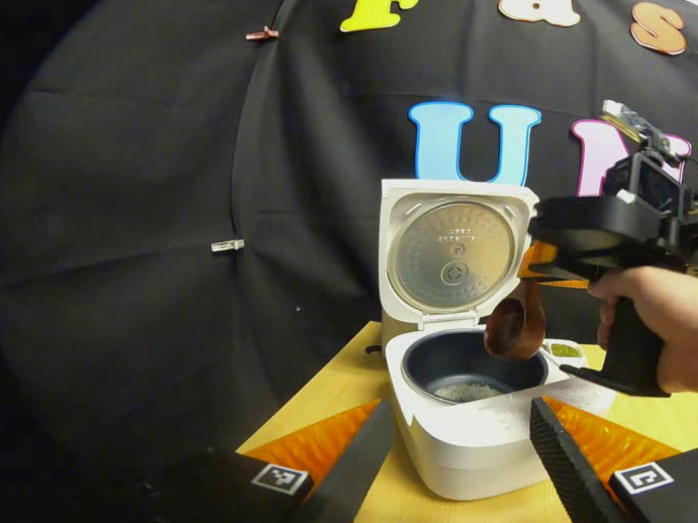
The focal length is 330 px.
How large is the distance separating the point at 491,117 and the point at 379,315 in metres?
0.67

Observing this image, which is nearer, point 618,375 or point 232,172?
point 618,375

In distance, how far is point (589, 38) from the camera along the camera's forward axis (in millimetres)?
472

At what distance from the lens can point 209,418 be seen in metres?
0.81

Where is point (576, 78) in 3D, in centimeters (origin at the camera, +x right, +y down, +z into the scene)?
(51.1, -53.5, 52.9)

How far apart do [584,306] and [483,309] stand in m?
0.41

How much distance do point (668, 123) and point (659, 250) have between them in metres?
0.77

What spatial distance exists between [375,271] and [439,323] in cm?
37.5

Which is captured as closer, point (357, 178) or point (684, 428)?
point (684, 428)

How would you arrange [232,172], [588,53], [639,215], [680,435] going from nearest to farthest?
1. [639,215]
2. [680,435]
3. [588,53]
4. [232,172]

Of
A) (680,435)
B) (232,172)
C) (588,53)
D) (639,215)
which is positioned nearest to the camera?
(639,215)

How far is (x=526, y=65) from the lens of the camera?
0.57 metres

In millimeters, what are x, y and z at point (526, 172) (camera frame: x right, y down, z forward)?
(406, -247, 650)

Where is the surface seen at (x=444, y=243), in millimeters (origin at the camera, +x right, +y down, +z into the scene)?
(137, -29, 447)

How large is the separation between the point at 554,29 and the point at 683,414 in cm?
107.5

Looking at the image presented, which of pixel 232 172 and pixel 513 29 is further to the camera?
pixel 232 172

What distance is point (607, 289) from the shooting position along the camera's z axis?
6.57 inches

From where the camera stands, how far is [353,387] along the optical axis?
59.1 cm

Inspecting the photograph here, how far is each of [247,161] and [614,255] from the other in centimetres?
91.0

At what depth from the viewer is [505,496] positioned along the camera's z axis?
0.27 m

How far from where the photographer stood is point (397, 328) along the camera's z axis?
0.57 m

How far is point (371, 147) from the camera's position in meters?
0.78

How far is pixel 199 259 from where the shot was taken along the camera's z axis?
2.684 feet
